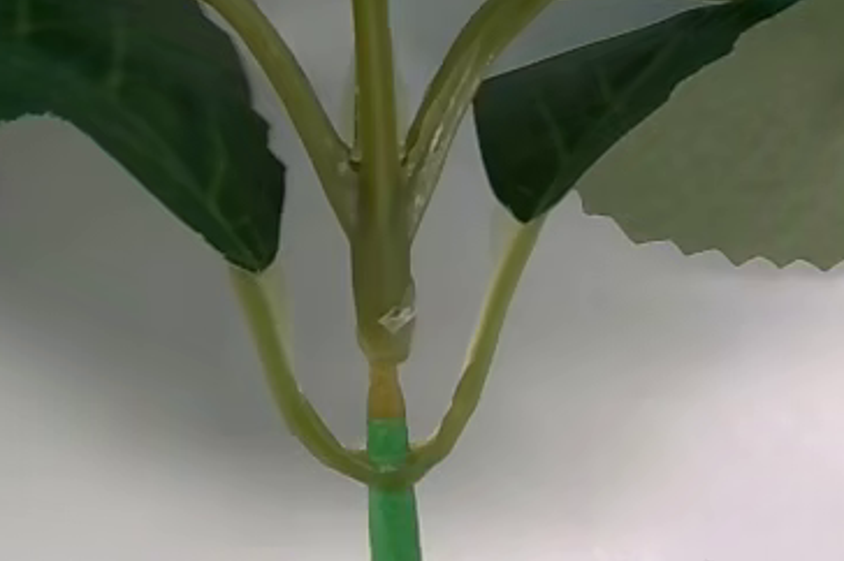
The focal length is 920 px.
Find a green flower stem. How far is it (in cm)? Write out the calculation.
Position in the image: (300, 418)
Edge pixels: (232, 282), (347, 475)
Span in the image = √((347 − 232)² + (475 − 282)²) = 225 px
Real span ≈ 3.4 cm
Distance = focal length × real span / span in the image = 920 × 3.4 / 225 = 13.9 cm
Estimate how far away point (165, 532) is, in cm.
14.3
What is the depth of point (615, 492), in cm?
13.7
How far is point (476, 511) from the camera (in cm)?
13.9
